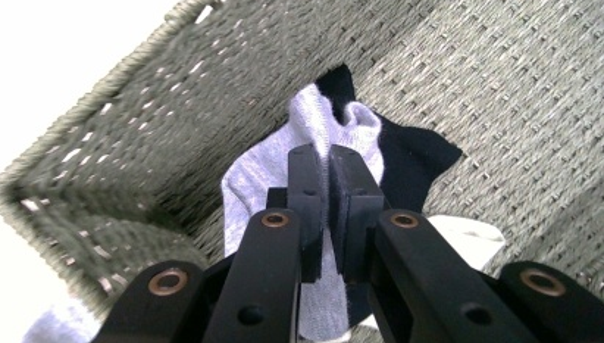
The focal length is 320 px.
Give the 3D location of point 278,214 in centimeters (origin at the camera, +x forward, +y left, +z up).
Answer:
(8.0, 0.6, -1.1)

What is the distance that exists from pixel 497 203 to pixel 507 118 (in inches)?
2.42

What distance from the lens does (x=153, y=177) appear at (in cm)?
20.7

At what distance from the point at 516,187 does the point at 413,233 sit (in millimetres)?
197

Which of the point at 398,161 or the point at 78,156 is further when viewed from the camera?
the point at 398,161

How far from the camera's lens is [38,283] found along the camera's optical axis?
0.234 metres

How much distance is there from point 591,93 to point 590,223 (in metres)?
0.092

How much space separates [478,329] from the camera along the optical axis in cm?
4.8

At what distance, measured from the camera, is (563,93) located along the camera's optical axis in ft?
0.748

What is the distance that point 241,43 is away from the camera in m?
0.161

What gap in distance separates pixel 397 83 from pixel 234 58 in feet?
0.400

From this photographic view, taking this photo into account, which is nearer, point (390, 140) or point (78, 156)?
point (78, 156)

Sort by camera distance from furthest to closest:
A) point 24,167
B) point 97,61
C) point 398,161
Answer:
point 97,61, point 398,161, point 24,167

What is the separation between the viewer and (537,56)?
0.230 meters

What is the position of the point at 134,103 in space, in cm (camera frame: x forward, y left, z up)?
(13.6, 7.2, 2.9)

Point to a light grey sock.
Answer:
(265, 184)

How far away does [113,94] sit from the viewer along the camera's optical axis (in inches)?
4.81

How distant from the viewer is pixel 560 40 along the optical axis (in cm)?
23.0
